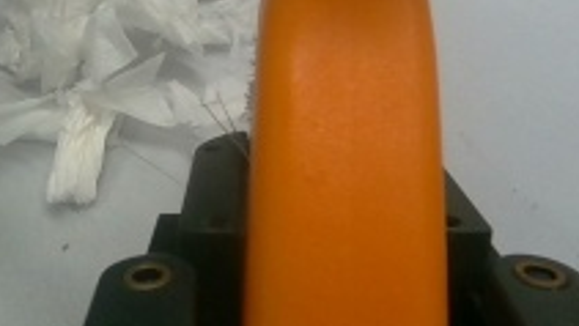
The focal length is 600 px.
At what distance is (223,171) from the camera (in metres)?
0.096

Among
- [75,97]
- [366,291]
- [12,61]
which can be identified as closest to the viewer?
[366,291]

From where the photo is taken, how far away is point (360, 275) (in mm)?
69

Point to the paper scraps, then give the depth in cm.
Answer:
[97,67], 23.8 cm

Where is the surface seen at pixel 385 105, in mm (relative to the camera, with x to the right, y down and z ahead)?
(12, -7, 75)

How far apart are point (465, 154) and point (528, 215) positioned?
3.4 centimetres

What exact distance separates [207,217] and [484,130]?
0.197 metres

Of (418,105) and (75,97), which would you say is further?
(75,97)

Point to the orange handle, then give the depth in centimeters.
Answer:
(344, 160), 7.2 centimeters

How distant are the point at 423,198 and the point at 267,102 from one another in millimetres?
23

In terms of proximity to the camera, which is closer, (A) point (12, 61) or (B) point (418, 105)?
(B) point (418, 105)

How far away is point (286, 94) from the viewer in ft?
0.246

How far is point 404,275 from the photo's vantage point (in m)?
0.069

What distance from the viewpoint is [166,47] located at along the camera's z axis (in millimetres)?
259

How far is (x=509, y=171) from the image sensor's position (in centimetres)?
24.3

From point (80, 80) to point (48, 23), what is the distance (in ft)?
0.106

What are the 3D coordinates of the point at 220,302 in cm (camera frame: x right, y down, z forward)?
(-0.9, 1.9, 8.0)

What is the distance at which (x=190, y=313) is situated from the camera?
0.067 metres

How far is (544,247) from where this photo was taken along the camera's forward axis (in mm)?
223
